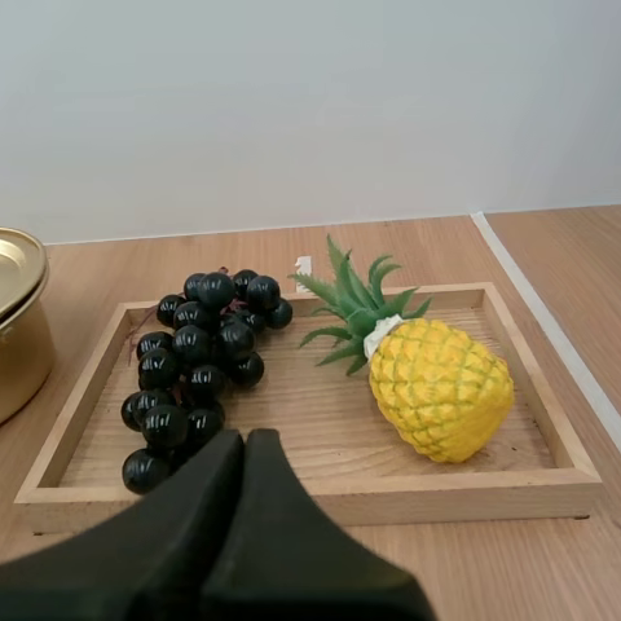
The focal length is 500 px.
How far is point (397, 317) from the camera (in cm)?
26.1
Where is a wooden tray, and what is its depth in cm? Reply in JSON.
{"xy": [534, 471], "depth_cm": 22.1}
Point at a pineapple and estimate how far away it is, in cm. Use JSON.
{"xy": [439, 384], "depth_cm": 21.8}
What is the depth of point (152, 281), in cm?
42.5
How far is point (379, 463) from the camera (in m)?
0.25
